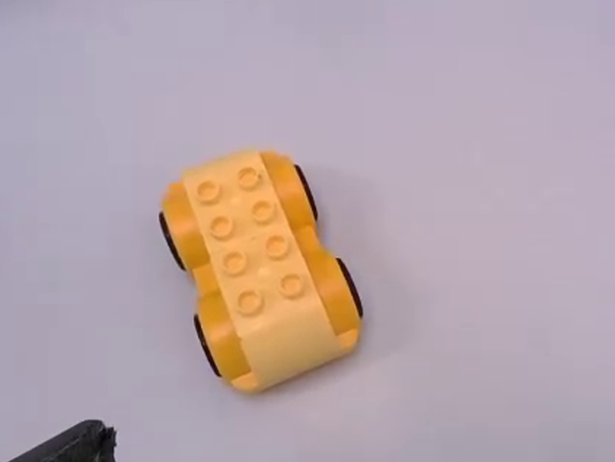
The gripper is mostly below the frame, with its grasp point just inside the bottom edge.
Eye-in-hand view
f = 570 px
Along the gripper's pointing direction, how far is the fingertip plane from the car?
11.0 cm
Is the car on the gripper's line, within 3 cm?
nope
